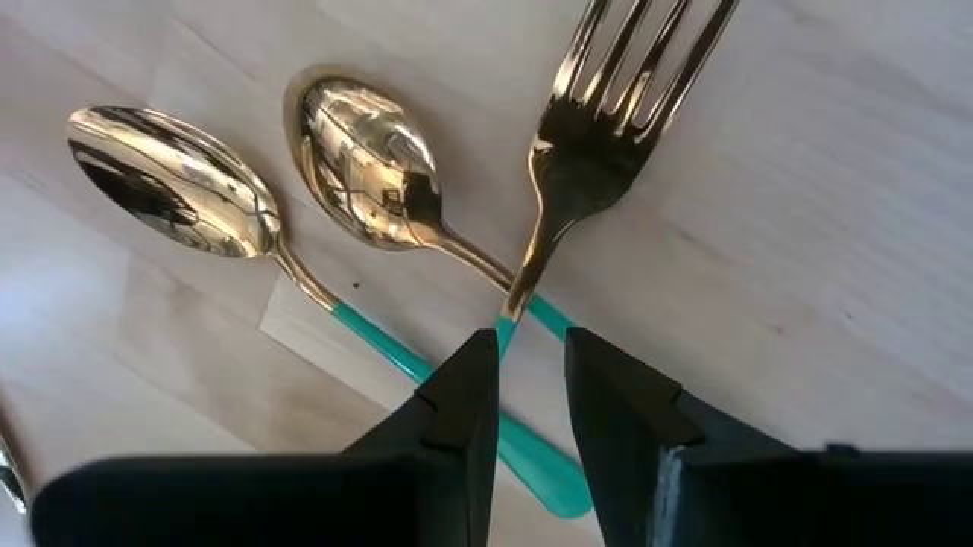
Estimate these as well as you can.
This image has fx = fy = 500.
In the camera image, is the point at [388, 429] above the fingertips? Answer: no
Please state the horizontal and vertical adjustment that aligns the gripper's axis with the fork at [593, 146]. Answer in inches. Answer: right: 0.6in and up: 1.7in
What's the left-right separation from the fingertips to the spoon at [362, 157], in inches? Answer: left: 1.6in
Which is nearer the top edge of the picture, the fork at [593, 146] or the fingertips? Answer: the fork at [593, 146]
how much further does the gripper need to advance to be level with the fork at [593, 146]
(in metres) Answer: about 0.020m
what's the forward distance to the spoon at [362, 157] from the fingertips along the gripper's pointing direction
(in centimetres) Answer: about 3.3cm
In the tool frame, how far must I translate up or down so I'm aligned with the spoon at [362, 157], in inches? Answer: up: 1.5in
